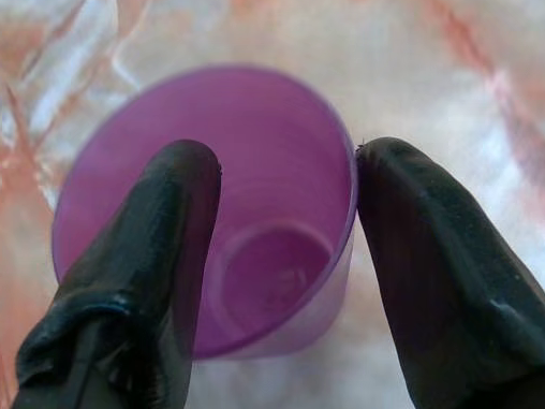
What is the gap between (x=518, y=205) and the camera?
0.539 feet

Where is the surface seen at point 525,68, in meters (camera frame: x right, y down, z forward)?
(0.111, -0.060, 0.191)

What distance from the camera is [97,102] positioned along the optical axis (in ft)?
0.843

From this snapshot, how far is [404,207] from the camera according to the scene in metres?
0.074

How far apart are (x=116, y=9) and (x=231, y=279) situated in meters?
0.219

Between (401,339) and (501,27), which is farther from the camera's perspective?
(501,27)

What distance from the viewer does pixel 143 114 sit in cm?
11.6

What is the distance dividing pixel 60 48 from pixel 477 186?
270 millimetres

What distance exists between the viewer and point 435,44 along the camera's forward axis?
8.27 inches

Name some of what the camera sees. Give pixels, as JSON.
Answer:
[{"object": "purple cup", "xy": [256, 177]}]

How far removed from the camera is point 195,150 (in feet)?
0.294

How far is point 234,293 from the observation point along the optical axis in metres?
0.175

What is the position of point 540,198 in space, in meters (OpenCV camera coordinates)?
(0.101, -0.002, 0.163)

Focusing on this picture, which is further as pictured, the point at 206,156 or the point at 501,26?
the point at 501,26

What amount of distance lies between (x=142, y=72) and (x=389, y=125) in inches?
5.89

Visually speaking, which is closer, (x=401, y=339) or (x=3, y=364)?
(x=401, y=339)

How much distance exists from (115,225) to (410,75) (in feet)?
0.585

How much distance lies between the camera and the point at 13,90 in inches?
11.22
